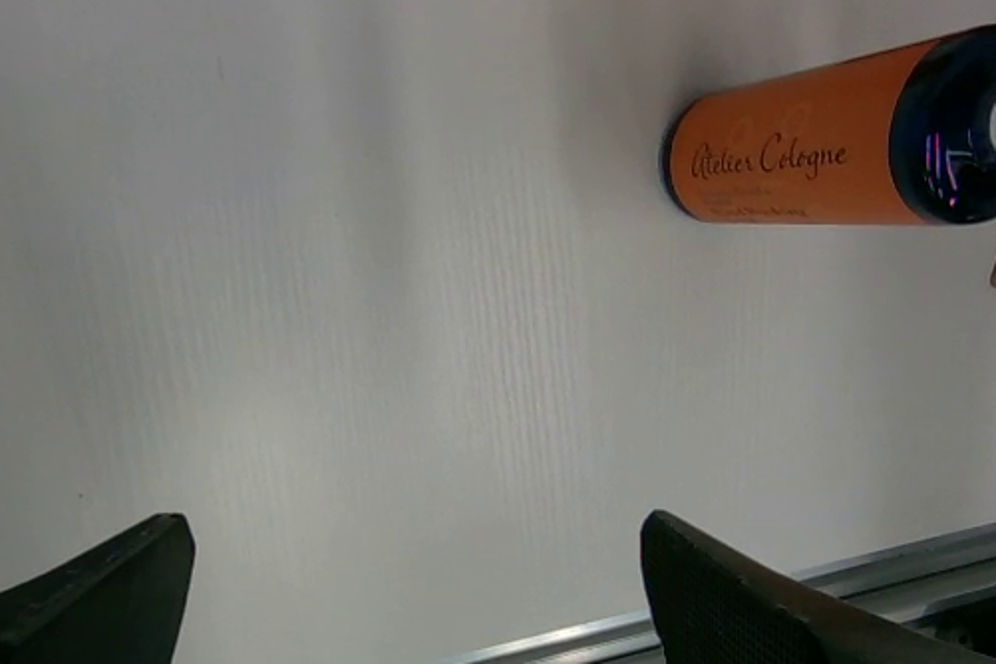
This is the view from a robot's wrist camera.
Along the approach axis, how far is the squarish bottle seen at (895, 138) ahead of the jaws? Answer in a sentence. Looking down the gripper's axis, the fingertips are behind the squarish bottle seen at (895, 138) by 13.2 centimetres.
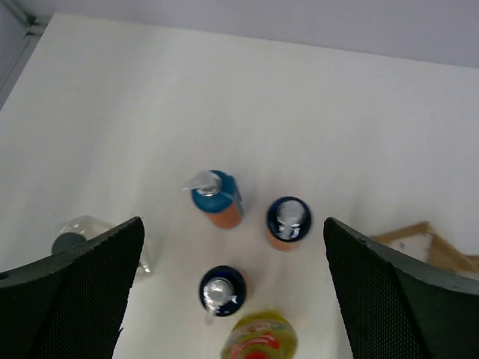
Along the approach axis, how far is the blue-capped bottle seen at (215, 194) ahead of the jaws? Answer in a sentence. Looking down the gripper's axis, the fingertips are behind the blue-capped bottle seen at (215, 194) by 13.0 centimetres.
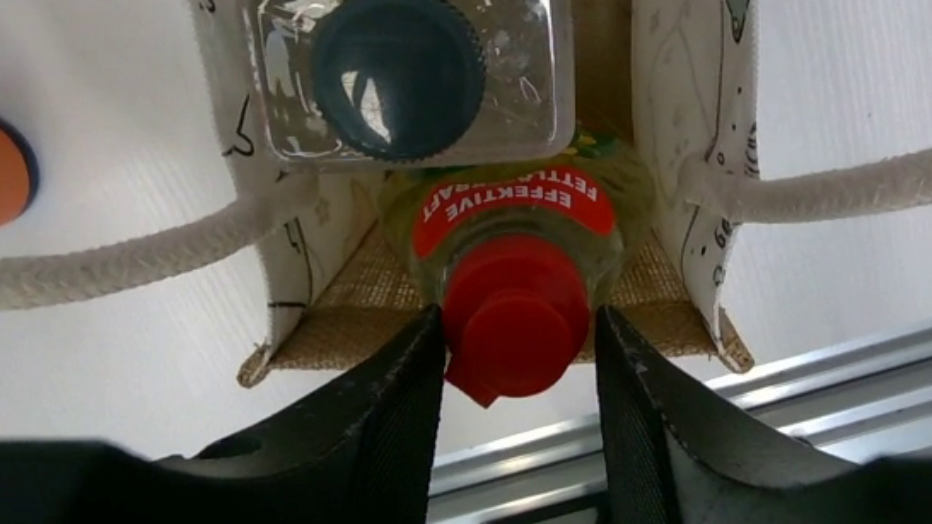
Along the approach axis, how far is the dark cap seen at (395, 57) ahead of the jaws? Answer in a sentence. Looking down the gripper's axis, the fingertips are behind the dark cap seen at (395, 57) by 2.7 centimetres.
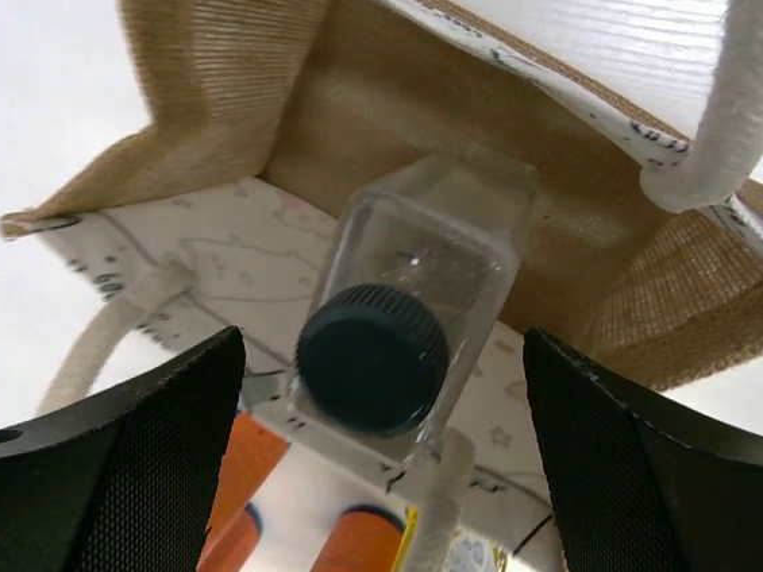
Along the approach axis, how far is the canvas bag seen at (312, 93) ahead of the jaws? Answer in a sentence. Looking down the gripper's axis, the fingertips are behind the canvas bag seen at (312, 93) by 17.3 centimetres.
